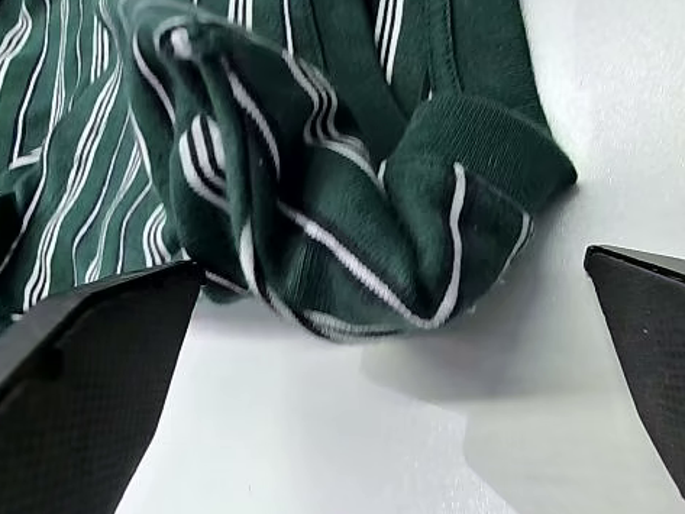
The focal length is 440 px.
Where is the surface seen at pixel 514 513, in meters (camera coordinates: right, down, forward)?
(0.038, 0.057, 0.097)

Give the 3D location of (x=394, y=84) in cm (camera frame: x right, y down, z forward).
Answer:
(1.4, -4.6, 11.5)

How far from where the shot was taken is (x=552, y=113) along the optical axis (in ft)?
0.344

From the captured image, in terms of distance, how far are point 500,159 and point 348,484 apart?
0.090 metres

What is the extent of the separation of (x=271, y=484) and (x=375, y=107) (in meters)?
0.109

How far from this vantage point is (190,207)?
88 mm

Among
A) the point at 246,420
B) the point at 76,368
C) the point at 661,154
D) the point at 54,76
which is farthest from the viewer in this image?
the point at 54,76

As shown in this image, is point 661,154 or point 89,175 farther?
point 89,175

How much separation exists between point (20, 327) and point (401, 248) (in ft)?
0.195

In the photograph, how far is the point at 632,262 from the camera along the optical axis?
77mm

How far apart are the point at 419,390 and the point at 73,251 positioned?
132mm

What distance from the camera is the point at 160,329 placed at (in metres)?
0.082

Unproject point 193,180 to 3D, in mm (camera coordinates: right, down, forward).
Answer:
(-29, -15, 85)

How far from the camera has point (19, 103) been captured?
20.2 centimetres

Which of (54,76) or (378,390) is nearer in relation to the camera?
(378,390)

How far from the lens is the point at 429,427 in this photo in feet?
0.355

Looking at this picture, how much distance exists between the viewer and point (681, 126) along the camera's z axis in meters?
0.093

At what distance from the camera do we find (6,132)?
0.194m

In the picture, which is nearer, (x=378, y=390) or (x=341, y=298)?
(x=341, y=298)

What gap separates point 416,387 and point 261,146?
0.238 feet

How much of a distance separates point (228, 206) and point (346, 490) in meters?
0.081

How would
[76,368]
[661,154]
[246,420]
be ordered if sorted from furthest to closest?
1. [246,420]
2. [661,154]
3. [76,368]

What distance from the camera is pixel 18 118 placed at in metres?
0.200
